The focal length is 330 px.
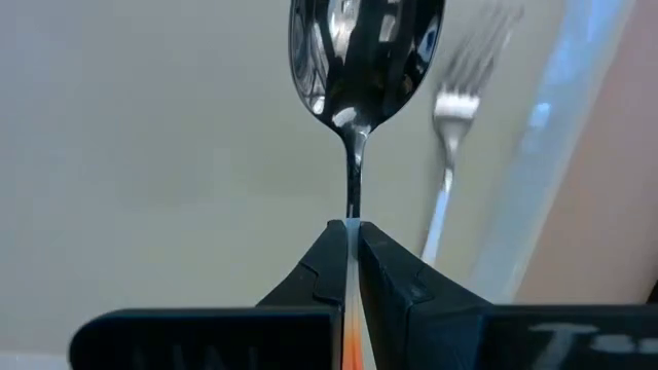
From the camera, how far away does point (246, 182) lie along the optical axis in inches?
6.96

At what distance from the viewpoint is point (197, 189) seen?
0.171 metres

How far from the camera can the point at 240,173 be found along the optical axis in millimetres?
175

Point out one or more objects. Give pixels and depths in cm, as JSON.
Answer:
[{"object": "fork", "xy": [451, 154], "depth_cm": 19.2}, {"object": "spoon", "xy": [362, 62], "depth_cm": 9.5}]

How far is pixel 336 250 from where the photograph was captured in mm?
82

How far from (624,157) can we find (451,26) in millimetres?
158

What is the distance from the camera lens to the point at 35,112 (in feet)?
0.484

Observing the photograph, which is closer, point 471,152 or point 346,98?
point 346,98

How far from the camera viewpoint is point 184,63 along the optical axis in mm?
155

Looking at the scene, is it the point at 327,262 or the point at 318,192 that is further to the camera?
the point at 318,192

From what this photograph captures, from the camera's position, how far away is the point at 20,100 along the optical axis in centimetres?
14.6

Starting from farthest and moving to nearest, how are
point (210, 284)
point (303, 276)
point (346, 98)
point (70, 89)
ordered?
point (210, 284)
point (70, 89)
point (346, 98)
point (303, 276)

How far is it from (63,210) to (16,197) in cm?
1.9

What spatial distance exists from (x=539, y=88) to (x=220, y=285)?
0.216m

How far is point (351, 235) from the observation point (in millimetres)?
96

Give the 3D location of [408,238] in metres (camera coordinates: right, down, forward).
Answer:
(0.049, 0.033, 0.201)

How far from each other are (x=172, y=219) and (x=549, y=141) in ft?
0.729

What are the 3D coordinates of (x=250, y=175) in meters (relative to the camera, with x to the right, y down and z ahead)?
(-0.041, -0.005, 0.176)
